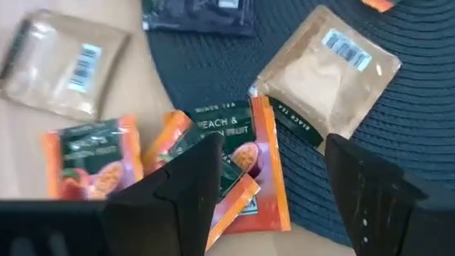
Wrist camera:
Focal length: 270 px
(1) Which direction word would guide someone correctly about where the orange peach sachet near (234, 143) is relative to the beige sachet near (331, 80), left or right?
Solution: left
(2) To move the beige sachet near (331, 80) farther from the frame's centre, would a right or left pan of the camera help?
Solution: left
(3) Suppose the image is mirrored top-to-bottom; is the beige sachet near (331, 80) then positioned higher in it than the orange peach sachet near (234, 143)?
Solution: no
